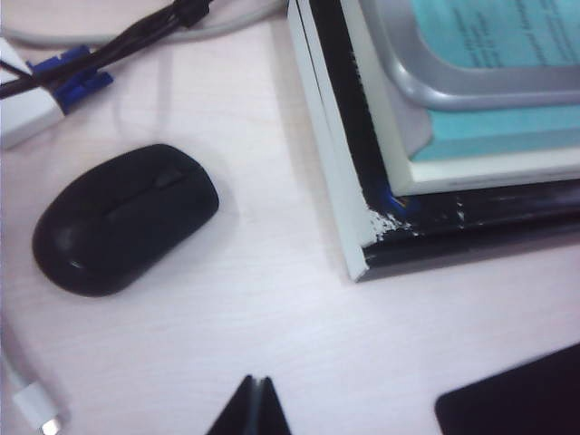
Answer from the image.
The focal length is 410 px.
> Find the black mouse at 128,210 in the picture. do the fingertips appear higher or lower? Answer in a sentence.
The fingertips are lower in the picture.
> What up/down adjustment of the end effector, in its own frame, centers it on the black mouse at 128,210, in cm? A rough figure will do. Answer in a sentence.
The gripper's vertical error to the black mouse at 128,210, expressed in its own frame, is 2cm down.
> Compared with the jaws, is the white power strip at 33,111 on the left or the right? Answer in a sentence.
To line up with the white power strip at 33,111, the gripper must shift left.
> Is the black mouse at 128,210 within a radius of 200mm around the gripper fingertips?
Yes.
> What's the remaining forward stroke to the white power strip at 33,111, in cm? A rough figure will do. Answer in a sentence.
To be level with the white power strip at 33,111, the gripper must still advance 17cm.
